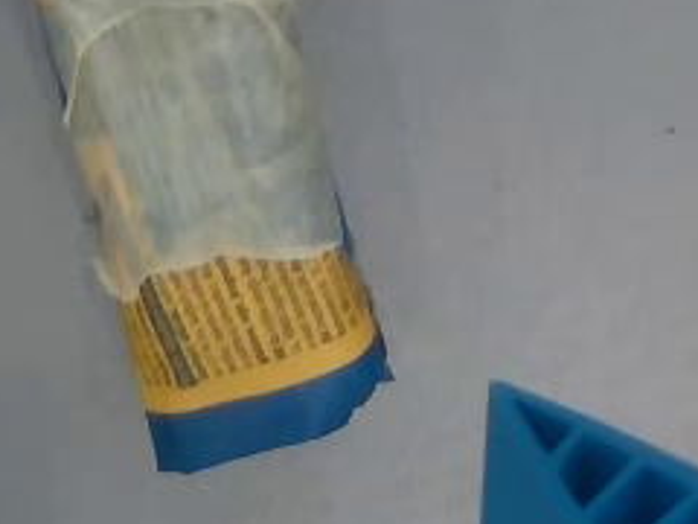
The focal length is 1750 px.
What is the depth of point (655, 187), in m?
0.290
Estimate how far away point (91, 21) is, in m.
0.253
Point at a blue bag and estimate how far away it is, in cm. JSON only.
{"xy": [178, 82], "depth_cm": 25.5}
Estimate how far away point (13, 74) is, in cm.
28.3
